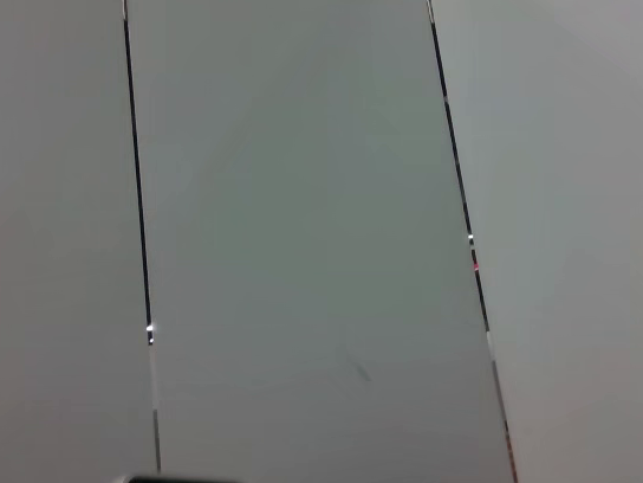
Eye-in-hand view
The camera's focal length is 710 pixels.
Depth-wise, the spot at (2, 176) exceeds the spot at (632, 174) by one hundred two millimetres.
Depth-wise, the spot at (406, 302) exceeds the spot at (603, 139) by one hundred forty-two millimetres.
A straight line from the spot at (603, 139) to the spot at (632, 174) would be forty-five millimetres long.
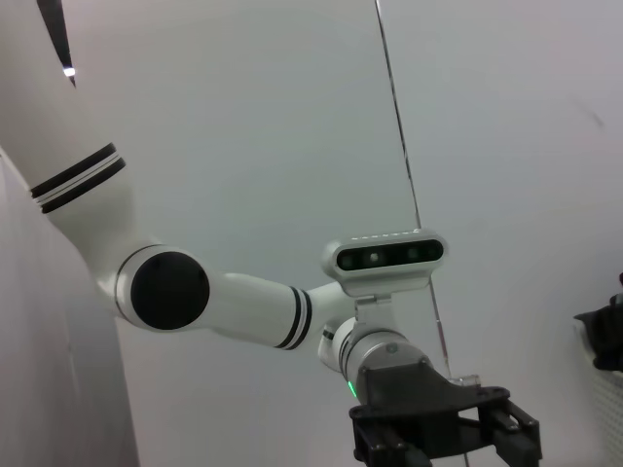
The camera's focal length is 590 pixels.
Depth-wise, the spot at (485, 249) exceeds the spot at (36, 189) by three hundred three millimetres.
A straight line from the spot at (36, 189) to the spot at (485, 249) would be four hundred ninety-one millimetres long.
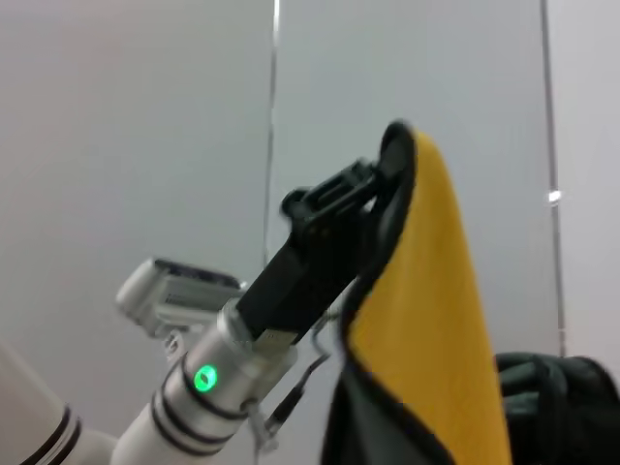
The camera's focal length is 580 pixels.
A straight line from the spot at (555, 277) to the spot at (577, 313) would be fifty-one millimetres long.
